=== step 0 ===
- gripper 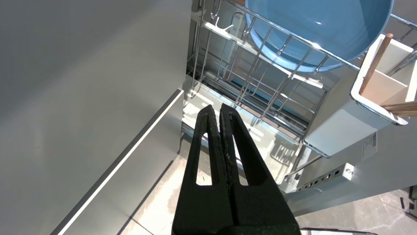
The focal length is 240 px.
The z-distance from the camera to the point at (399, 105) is 305 mm.
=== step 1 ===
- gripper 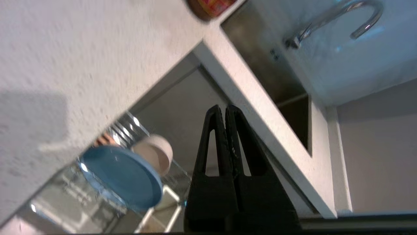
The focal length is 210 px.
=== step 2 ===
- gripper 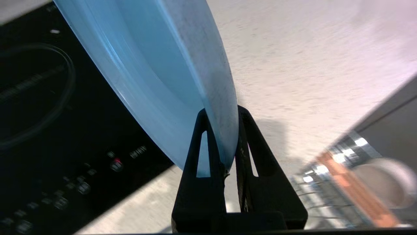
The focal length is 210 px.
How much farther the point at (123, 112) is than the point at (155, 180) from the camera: 40 mm.
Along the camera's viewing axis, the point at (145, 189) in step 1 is 499 mm out.
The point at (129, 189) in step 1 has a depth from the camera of 500 mm.
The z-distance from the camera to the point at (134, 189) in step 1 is 500 mm.
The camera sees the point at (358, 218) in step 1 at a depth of 579 mm.
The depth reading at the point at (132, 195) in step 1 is 504 mm.
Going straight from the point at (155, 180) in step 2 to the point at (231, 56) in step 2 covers 218 mm.
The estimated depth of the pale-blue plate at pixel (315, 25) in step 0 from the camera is 395 mm.
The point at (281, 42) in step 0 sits 426 mm from the camera.
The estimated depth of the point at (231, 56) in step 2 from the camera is 339 mm.
